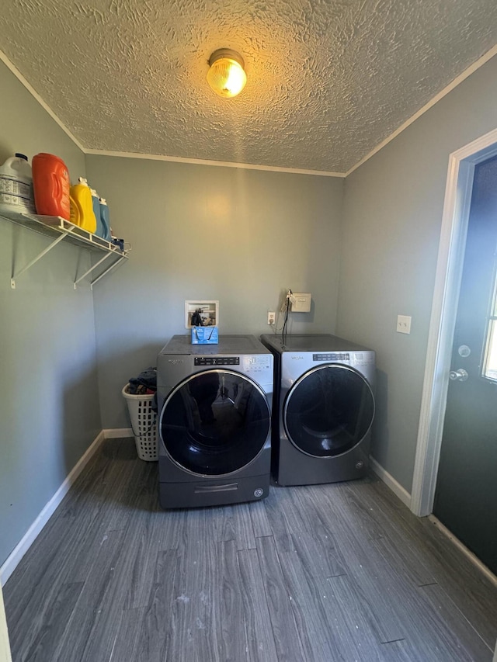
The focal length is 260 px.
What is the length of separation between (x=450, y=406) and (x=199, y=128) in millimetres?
2211

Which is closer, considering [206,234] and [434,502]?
[434,502]

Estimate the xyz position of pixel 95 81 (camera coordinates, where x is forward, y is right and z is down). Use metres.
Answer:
(1.30, -0.77, -1.25)

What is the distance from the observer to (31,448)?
4.33 ft

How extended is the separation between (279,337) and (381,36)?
1640mm

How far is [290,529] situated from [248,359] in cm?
96

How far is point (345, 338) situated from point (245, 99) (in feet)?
5.77

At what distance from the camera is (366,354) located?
1.65 meters

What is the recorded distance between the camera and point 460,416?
53.1 inches

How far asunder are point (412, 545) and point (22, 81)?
120 inches

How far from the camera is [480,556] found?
125cm

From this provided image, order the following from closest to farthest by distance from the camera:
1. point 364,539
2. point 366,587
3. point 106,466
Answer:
point 366,587, point 364,539, point 106,466

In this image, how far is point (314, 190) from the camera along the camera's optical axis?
7.25 ft

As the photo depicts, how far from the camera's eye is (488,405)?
3.99 ft

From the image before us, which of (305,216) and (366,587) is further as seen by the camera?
(305,216)

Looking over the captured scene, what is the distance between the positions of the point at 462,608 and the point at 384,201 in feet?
6.99

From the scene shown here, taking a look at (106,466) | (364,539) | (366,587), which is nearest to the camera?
(366,587)

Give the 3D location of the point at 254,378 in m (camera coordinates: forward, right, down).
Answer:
(1.47, 0.03, 0.27)

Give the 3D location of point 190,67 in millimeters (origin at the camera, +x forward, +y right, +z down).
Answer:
(1215, -270, -1228)

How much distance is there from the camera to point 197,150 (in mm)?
1906

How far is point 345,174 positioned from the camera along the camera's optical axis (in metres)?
2.21

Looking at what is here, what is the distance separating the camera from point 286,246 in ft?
7.31

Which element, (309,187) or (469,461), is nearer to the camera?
(469,461)
